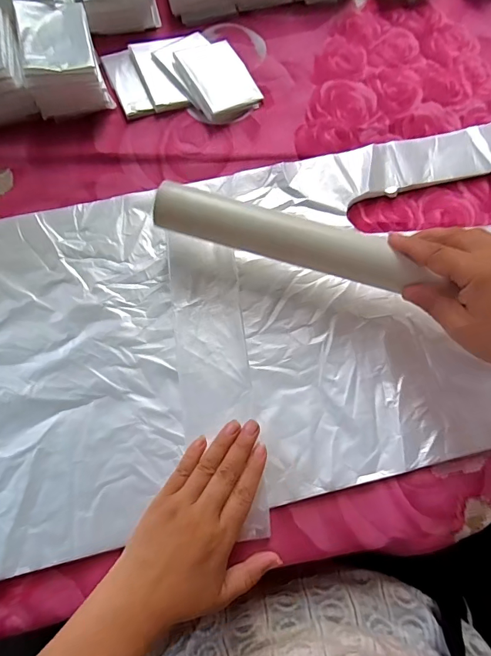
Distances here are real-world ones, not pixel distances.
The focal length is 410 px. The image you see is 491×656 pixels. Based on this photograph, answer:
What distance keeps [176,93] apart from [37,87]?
131 mm

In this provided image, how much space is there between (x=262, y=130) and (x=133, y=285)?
0.211 m

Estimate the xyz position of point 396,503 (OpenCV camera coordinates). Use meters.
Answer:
(0.123, 0.144, 0.331)

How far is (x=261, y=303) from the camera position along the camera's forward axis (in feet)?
1.223

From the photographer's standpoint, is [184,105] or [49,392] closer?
[49,392]

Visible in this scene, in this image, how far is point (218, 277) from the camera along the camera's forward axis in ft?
1.236

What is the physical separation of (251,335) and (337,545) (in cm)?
18.9

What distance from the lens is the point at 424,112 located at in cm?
43.6

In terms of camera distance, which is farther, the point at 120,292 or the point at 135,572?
the point at 120,292

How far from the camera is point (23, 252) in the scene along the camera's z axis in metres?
0.371

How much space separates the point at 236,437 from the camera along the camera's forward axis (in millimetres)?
316

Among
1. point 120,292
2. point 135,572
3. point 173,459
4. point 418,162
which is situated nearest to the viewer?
point 135,572

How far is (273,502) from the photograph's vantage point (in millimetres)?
328

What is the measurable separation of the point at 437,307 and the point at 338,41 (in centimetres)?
33.9

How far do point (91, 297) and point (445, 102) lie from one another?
0.418 meters

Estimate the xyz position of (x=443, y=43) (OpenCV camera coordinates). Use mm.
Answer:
(221, -317, 465)

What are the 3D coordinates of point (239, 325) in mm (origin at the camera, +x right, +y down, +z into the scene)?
(-6, -2, 366)

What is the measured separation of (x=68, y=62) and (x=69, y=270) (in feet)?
0.627

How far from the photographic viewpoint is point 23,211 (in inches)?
15.36

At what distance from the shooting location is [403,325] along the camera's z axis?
370 mm

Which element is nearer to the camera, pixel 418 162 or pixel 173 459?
pixel 173 459

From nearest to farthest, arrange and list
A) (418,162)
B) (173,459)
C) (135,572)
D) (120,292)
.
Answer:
(135,572), (173,459), (120,292), (418,162)

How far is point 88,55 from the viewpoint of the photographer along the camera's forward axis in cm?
38.2
